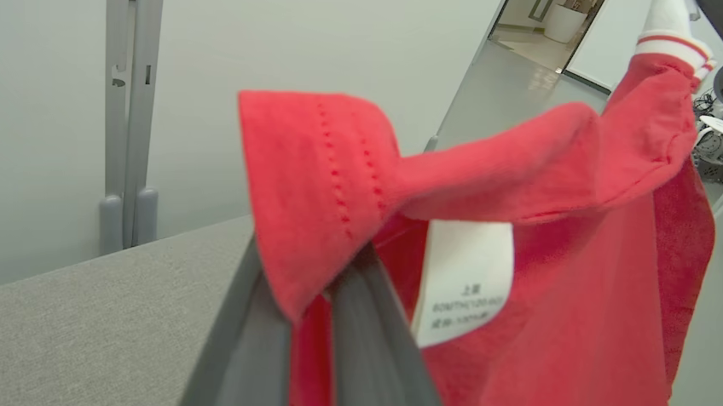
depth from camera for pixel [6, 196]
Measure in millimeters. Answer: 585 millimeters
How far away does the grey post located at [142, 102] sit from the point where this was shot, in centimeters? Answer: 65.3 centimeters
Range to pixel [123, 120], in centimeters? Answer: 64.8 centimeters
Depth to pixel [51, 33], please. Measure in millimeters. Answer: 491 millimeters
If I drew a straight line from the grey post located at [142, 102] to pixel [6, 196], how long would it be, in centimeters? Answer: 26.5 centimeters
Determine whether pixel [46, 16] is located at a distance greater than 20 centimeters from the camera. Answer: Yes
